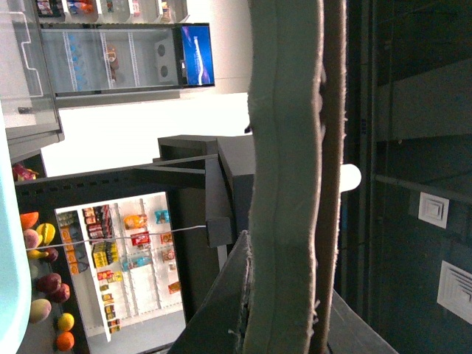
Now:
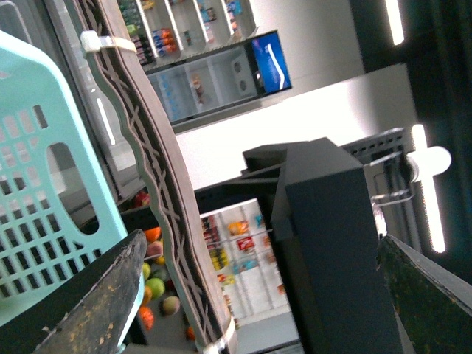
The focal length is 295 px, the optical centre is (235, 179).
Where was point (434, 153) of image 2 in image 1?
[350, 170]
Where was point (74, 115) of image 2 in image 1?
out of view
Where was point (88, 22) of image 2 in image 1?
out of view
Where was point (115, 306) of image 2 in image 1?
on the gripper
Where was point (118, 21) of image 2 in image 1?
out of view
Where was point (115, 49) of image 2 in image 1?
out of view
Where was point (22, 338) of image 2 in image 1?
on the gripper
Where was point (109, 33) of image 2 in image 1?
out of view
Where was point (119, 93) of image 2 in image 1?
moved
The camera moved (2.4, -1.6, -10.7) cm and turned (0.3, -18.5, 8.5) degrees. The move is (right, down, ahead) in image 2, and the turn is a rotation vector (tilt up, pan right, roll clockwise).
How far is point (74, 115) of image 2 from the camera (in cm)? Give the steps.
Match in image 1: out of view, so can't triangulate
Estimated depth ≈ 31.9 cm
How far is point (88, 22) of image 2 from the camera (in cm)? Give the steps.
Match in image 1: out of view, so can't triangulate
Estimated depth ≈ 12.9 cm
